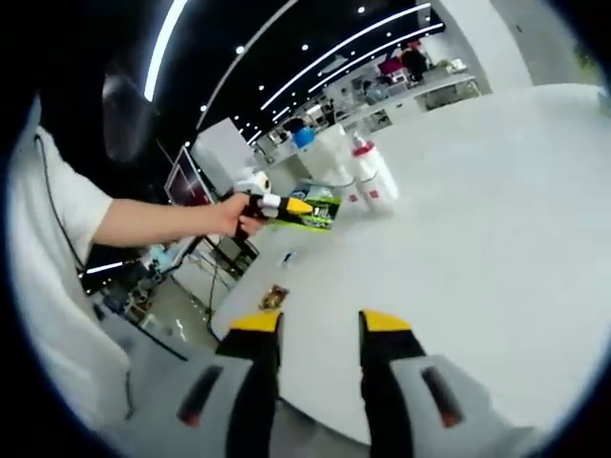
### I need to know: is the white table at 477,219 over 0.4 feet from the camera? Yes or no?
Yes

### Compared with the spot at 272,128, is the spot at 360,127 closer to the camera? Yes or no?
Yes

### dist the spot at 306,100 to the white table at 477,219?
About 19.3 feet apart.

### Which sits in front relative to the camera, the spot at 266,145 or the spot at 369,296?
The spot at 369,296.

